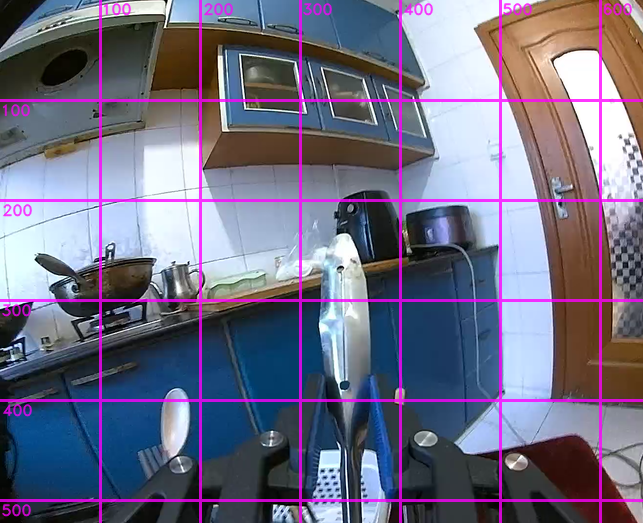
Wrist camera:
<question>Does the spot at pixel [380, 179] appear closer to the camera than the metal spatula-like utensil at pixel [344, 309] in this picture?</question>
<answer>no</answer>
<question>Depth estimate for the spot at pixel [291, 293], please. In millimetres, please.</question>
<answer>664 millimeters</answer>
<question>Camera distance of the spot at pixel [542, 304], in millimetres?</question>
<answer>1097 millimeters</answer>
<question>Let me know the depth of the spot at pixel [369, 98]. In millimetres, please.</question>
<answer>1226 millimeters</answer>
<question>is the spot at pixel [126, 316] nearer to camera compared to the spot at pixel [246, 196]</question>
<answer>yes</answer>
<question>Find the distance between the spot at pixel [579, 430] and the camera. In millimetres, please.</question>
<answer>741 millimeters</answer>
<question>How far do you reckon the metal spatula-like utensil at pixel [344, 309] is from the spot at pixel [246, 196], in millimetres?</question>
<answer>1153 millimeters</answer>
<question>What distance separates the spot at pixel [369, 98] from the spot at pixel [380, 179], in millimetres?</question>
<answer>512 millimeters</answer>
